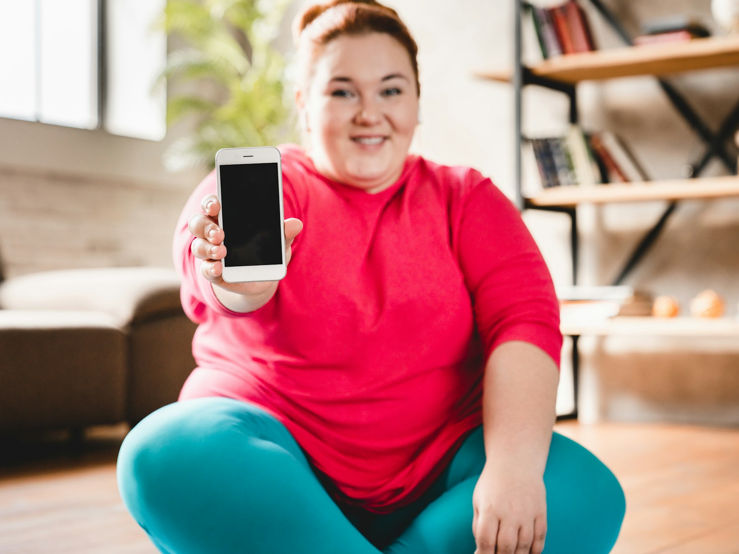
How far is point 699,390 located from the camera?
2.66 metres

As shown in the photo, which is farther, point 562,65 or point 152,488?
point 562,65

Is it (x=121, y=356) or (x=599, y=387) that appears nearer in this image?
(x=121, y=356)

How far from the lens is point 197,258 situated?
896 millimetres

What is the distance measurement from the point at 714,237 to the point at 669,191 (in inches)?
13.4

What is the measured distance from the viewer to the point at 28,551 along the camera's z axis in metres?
1.27

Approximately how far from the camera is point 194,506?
0.81m

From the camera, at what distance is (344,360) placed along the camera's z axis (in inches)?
37.7

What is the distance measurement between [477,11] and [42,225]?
73.6 inches

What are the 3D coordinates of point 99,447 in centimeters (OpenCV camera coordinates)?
(-72, 46, 220)

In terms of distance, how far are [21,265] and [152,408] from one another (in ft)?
4.28

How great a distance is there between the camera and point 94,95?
3.63 metres

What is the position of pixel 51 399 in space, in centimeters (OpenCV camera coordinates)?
(-77, 29, 198)

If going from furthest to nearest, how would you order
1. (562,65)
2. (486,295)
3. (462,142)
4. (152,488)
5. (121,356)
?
(462,142), (562,65), (121,356), (486,295), (152,488)

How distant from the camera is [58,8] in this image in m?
3.48

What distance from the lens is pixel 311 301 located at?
37.7 inches

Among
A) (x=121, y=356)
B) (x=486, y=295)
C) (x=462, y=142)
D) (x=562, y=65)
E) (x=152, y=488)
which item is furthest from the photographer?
(x=462, y=142)

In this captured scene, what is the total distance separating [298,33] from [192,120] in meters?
2.87

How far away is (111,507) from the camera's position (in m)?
1.56

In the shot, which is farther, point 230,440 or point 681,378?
point 681,378

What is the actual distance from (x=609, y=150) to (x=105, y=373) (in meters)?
1.76

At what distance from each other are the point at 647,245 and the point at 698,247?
0.53 ft

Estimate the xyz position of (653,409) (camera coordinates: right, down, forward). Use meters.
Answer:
(0.94, 0.44, 2.74)
